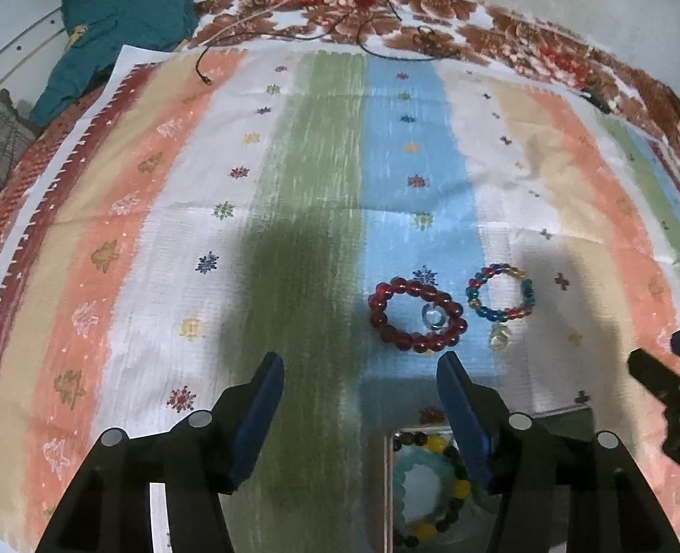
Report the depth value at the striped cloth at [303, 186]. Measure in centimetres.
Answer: 31 centimetres
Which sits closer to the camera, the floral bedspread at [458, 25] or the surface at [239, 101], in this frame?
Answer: the surface at [239, 101]
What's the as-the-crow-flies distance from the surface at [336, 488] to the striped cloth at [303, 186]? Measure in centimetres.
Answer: 26 centimetres
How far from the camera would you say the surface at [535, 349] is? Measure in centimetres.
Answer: 23 centimetres
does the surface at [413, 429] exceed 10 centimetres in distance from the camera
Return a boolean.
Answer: true
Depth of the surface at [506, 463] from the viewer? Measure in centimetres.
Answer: 6 centimetres
